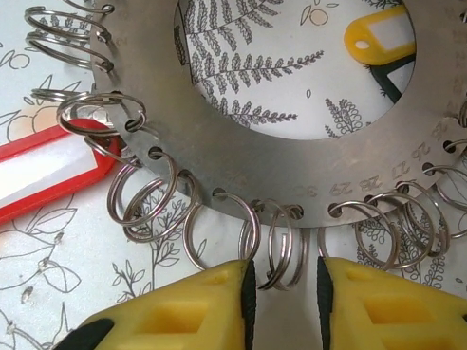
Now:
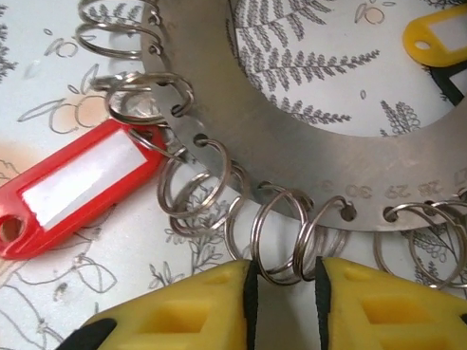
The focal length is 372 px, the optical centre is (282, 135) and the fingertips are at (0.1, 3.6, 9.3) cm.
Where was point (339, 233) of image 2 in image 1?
[288, 230]
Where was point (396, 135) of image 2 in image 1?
[339, 133]
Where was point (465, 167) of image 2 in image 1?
[402, 162]
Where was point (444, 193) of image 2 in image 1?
[383, 187]
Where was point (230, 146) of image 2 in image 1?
[182, 157]
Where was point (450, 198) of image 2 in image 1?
[389, 191]
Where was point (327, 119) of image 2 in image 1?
[275, 118]
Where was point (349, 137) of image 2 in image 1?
[296, 140]
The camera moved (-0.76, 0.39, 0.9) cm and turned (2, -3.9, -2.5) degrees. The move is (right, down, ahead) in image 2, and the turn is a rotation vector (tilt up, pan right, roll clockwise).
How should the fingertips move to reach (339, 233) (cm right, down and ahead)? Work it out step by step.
Same point in image 1: (288, 230)
Lens distortion: small
With the camera's turn undone = (288, 230) rotated by (-2, 3.9, 2.5) degrees = (309, 245)
Parallax in x = 309 − 339 = -30 px
Pixels from centre = 309 − 282 = 27 px
Depth = (focal length × move right − pixels from centre × move ahead) ÷ parallax = (372 × (-0.76) − 27 × 0.9) ÷ (-30) = (-282.72 − 24.3) ÷ (-30) = -307.02 ÷ (-30) = 10.2 cm
Right of the camera = (x − centre x) × depth ÷ focal length = (339 − 282) × 10.2 ÷ 372 = 1.6 cm
Down from the camera = (y − centre y) × depth ÷ focal length = (233 − 135) × 10.2 ÷ 372 = 2.7 cm
Offset = (right, down, depth) − fingertips = (1.6, 2.7, 10.2) − (0.1, 3.6, 9.3) = (1.5, -0.9, 0.9) cm
Between the fingers? maybe
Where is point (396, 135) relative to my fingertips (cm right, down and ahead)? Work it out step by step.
Same point in image 1: (339, 133)
Lens distortion: small
With the camera's turn undone = (339, 133) rotated by (-2, 3.9, 2.5) degrees = (365, 149)
Parallax in x = 365 − 396 = -31 px
Pixels from centre = 365 − 282 = 83 px
Depth = (focal length × move right − pixels from centre × move ahead) ÷ parallax = (372 × (-0.76) − 83 × 0.9) ÷ (-31) = (-282.72 − 74.7) ÷ (-31) = -357.42 ÷ (-31) = 11.5 cm
Right of the camera = (x − centre x) × depth ÷ focal length = (396 − 282) × 11.5 ÷ 372 = 3.5 cm
Down from the camera = (y − centre y) × depth ÷ focal length = (135 − 135) × 11.5 ÷ 372 = 0.0 cm
Offset = (right, down, depth) − fingertips = (3.5, 0.0, 11.5) − (0.1, 3.6, 9.3) = (3.4, -3.6, 2.2) cm
Between the fingers? no
